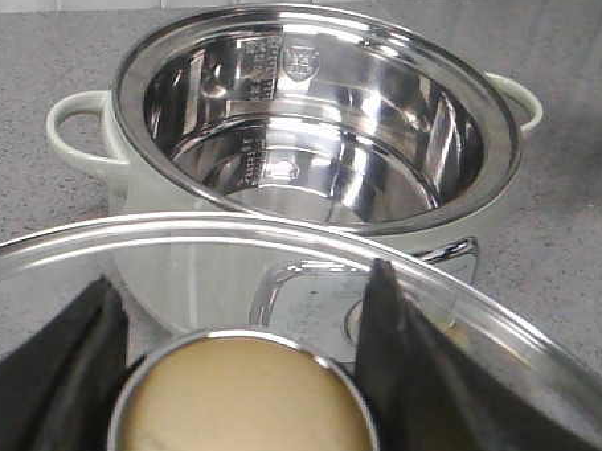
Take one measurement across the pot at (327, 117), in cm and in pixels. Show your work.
Physical size ≈ 22.2 cm
Edges: (111, 90), (517, 166)
Size in the image = √((517 - 111)² + (166 - 90)²) = 413 px
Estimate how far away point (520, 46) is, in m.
0.77
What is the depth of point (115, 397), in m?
0.10
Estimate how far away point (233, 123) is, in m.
0.47
